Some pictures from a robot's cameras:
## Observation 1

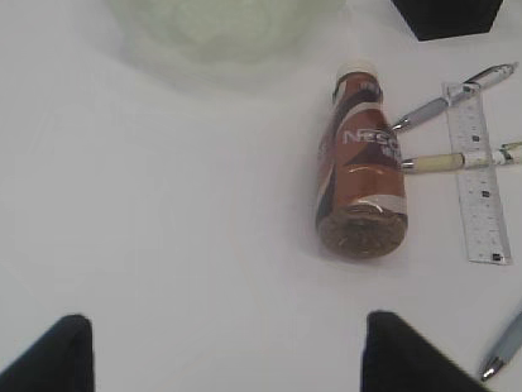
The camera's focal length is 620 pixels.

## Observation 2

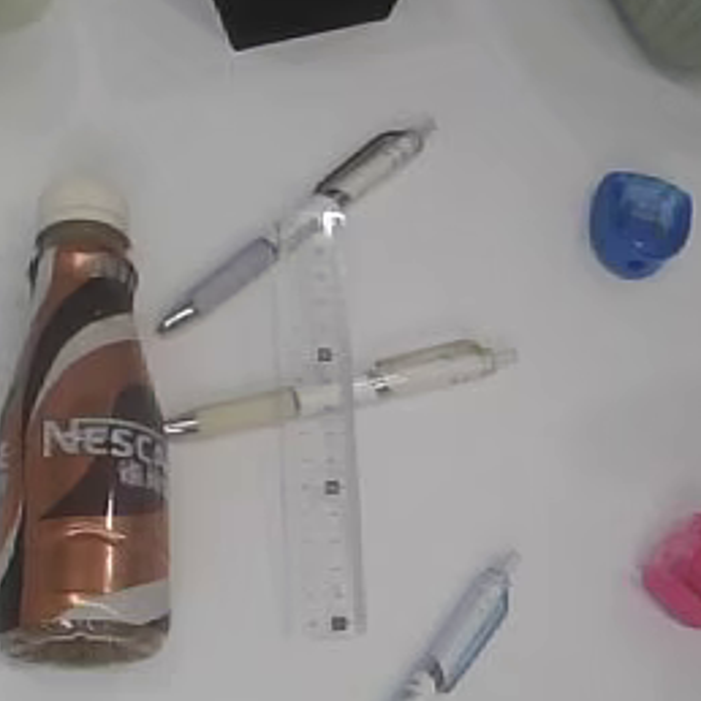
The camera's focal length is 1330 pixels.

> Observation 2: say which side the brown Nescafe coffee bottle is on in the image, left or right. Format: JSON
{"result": "left"}
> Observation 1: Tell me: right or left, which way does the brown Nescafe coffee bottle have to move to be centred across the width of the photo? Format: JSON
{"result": "left"}
